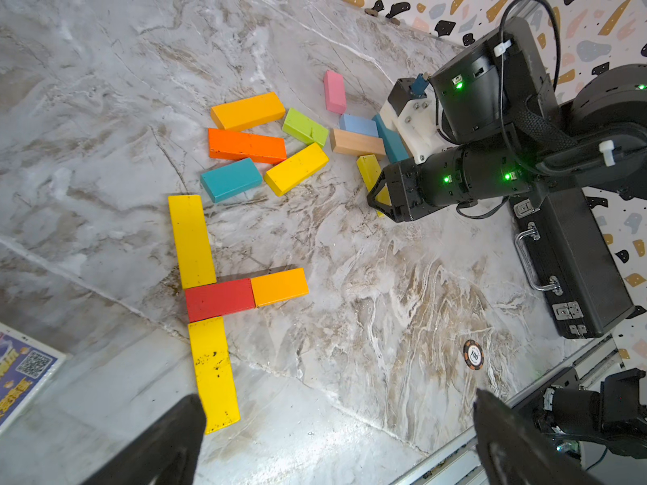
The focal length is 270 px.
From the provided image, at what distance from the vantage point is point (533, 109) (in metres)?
0.20

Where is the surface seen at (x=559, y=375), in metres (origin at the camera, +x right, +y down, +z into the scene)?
(0.416, 0.219, 0.448)

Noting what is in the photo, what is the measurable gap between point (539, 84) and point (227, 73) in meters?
0.35

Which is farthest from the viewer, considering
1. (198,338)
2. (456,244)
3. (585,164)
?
(456,244)

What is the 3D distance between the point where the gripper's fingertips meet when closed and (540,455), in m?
0.06

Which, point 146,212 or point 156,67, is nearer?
point 146,212

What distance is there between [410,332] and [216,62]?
1.383 ft

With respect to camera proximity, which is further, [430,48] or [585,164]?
[430,48]

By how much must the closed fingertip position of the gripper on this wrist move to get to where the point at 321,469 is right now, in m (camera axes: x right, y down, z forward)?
(-0.007, 0.161, 0.175)

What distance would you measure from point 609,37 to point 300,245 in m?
0.74

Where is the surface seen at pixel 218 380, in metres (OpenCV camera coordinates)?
(-0.095, 0.118, 0.248)

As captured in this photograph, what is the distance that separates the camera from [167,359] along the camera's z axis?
0.822ft

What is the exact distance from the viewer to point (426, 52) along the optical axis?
1.973ft

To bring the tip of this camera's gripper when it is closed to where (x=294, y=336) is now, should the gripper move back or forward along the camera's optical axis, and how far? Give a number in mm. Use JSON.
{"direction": "forward", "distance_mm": 207}

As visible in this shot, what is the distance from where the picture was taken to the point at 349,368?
0.31 metres

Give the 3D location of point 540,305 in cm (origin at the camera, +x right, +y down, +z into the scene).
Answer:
(41.6, 11.4, 49.6)

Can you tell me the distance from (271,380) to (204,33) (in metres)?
0.42

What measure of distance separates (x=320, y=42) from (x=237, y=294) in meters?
0.42

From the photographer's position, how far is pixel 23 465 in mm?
199

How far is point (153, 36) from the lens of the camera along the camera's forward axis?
0.35 meters

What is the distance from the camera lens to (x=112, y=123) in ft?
0.97

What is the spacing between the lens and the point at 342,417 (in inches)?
11.51

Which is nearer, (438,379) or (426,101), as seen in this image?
(426,101)

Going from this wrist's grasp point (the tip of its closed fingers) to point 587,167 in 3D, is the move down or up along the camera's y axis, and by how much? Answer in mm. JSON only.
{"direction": "up", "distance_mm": 104}

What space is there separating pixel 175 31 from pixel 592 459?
0.86 m

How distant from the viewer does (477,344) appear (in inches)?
15.83

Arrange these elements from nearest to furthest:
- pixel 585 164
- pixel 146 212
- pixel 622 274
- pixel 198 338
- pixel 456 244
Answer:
pixel 585 164, pixel 198 338, pixel 146 212, pixel 456 244, pixel 622 274
